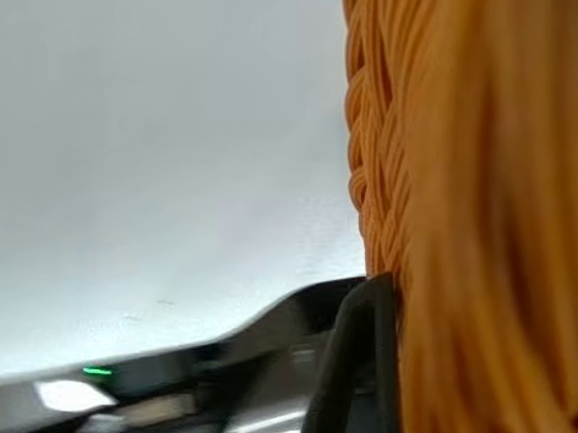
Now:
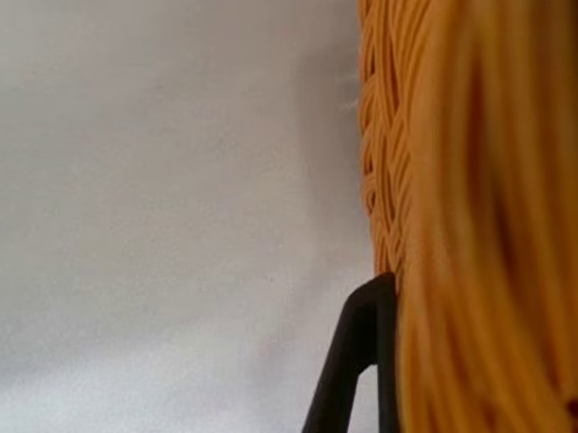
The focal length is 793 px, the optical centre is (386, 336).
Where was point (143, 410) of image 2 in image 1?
out of view
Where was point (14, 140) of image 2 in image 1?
out of view
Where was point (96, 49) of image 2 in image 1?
out of view
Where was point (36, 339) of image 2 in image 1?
out of view
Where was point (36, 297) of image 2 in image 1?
out of view
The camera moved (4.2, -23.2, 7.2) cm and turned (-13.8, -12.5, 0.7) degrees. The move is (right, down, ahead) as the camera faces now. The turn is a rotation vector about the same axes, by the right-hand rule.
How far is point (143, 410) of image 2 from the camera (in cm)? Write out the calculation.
Same point in image 1: out of view, so can't triangulate
Estimated depth ≈ 18.5 cm
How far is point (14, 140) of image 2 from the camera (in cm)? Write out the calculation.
Same point in image 1: out of view, so can't triangulate
Estimated depth ≈ 12.8 cm
